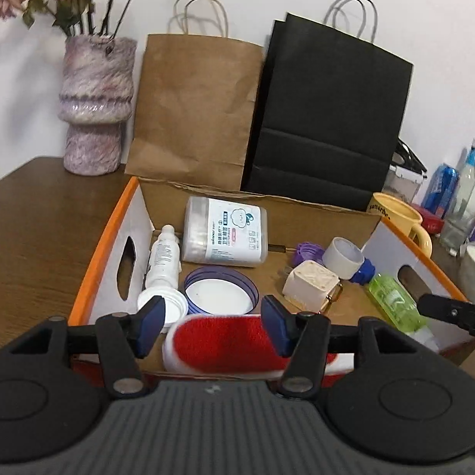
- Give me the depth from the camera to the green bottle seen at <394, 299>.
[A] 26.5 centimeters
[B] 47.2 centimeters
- [A] 26.5 centimeters
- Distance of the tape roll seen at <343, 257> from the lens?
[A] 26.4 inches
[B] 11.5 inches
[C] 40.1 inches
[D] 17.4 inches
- [B] 11.5 inches
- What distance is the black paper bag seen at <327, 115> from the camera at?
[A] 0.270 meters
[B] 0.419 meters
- [B] 0.419 meters
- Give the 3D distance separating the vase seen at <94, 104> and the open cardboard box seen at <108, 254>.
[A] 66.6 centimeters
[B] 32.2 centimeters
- [B] 32.2 centimeters
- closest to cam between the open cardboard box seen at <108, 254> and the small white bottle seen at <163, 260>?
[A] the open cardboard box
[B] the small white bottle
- [A] the open cardboard box
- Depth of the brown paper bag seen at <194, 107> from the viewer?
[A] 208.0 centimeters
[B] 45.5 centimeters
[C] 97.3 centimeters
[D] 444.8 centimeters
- [B] 45.5 centimeters
